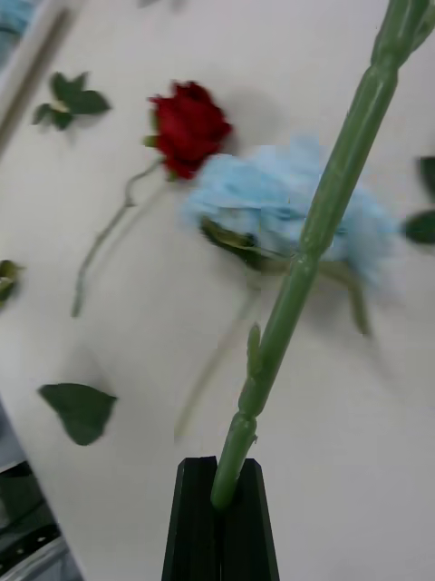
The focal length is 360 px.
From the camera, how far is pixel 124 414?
39.4 centimetres

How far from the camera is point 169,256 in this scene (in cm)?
38.9

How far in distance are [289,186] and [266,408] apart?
186 mm

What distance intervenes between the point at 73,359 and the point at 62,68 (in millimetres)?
453

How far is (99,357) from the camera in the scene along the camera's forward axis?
42.7 centimetres

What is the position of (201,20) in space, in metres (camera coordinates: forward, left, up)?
(0.410, 0.013, 0.316)

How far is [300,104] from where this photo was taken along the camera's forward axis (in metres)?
0.330

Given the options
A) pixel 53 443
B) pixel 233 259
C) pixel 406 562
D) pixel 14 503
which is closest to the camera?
pixel 406 562

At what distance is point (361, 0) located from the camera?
12.28 inches

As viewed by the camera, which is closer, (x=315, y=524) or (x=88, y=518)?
(x=315, y=524)

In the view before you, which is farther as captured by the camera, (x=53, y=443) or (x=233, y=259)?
(x=53, y=443)

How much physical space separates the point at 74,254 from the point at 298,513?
1.284 feet

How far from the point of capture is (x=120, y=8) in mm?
496

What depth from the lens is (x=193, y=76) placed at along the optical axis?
1.330 ft

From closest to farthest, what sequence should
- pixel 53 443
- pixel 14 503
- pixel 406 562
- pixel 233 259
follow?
pixel 406 562 < pixel 233 259 < pixel 53 443 < pixel 14 503

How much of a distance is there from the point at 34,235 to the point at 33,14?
0.365 meters

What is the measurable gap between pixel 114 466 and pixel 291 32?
487 millimetres

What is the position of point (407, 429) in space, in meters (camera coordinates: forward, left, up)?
(0.253, -0.139, -0.099)

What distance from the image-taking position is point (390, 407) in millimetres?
260

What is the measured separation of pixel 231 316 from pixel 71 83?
44.7 centimetres

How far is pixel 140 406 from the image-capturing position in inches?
15.12

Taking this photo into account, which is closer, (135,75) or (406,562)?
(406,562)

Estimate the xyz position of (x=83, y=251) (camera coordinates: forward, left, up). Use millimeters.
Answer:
(466, 169, 52)
